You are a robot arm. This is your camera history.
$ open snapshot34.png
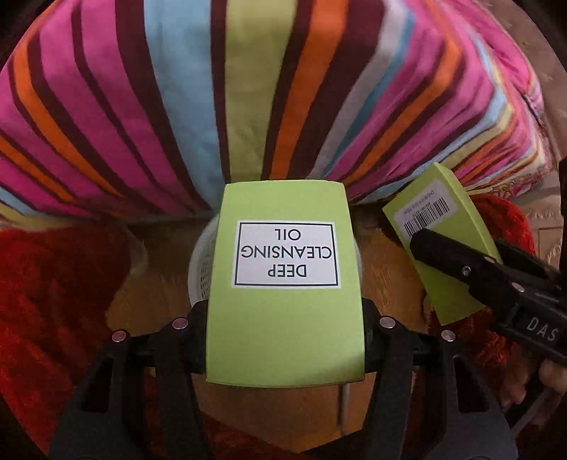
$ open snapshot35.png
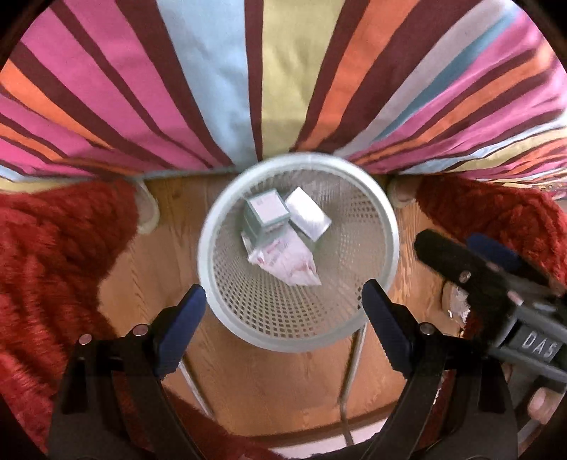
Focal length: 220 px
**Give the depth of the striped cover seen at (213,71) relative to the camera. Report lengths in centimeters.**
7.7 cm.

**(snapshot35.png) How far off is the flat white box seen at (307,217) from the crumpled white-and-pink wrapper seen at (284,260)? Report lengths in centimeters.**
7.9 cm.

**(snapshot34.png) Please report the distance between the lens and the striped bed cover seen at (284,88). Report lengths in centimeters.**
10.5 cm.

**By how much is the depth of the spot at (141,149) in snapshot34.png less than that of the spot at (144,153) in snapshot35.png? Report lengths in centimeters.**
4.0 cm.

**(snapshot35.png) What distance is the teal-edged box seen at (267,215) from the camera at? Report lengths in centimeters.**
28.5 cm.

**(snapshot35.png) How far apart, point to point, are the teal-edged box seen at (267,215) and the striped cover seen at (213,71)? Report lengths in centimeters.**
21.5 cm.

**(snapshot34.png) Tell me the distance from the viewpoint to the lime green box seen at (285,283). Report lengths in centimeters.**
7.2 cm.

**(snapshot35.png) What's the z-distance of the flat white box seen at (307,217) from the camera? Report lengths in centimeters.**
35.0 cm.

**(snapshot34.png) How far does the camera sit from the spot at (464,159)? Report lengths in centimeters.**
20.9 cm.

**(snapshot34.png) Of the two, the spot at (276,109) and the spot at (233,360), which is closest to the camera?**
The spot at (233,360).

